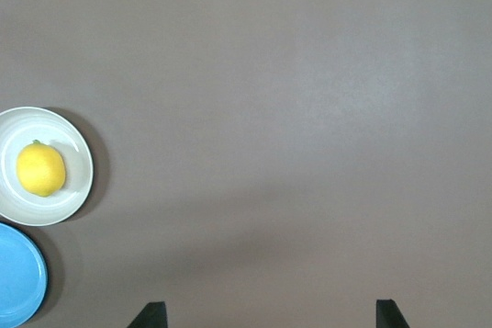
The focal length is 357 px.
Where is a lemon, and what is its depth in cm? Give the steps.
Pixel: (41, 168)
Edge pixels: (28, 145), (53, 193)
Apparent size = sqrt((53 - 28)**2 + (193 - 145)**2) = 54 px
Actual size ~ 8.4 cm
Depth = focal length * actual size / apparent size = 357 * 8.4 / 54 = 55.5 cm
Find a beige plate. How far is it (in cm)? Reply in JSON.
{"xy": [79, 195], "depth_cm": 60.2}
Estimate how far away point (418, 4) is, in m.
0.578
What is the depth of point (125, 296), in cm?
63.4
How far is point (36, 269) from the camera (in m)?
0.618
